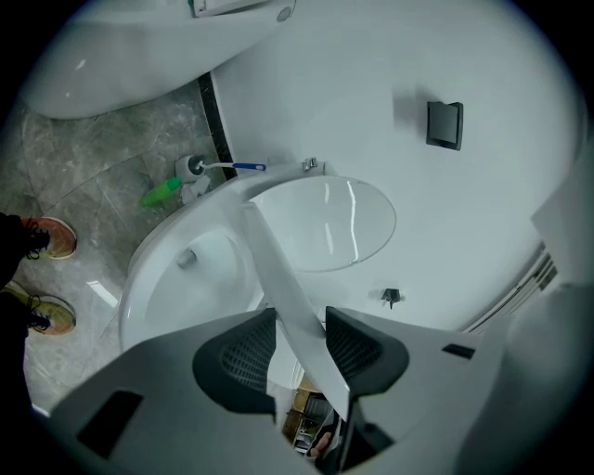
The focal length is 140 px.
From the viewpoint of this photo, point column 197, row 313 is 13.7 in away.
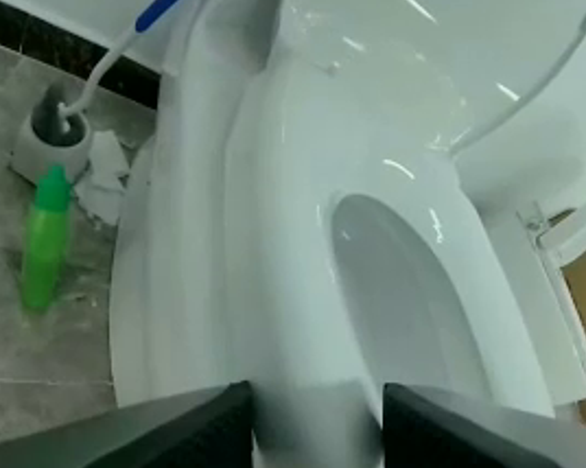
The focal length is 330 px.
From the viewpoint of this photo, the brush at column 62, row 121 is 16.3 in away.
